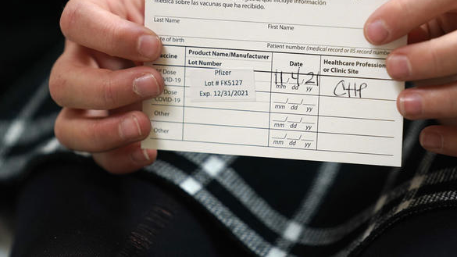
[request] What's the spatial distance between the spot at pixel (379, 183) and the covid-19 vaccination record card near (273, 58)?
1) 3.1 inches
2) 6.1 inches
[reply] 1
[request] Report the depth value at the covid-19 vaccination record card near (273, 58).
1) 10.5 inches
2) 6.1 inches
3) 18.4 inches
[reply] 1
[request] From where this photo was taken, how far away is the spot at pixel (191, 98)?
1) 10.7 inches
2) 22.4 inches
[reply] 1
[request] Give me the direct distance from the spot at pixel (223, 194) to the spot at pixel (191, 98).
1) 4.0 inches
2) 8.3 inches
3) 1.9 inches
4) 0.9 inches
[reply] 3
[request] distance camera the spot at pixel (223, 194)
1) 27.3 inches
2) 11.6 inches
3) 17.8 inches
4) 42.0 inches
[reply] 2
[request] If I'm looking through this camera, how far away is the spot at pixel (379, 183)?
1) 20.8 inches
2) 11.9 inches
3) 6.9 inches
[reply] 2
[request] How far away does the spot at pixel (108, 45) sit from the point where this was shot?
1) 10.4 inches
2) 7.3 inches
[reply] 1
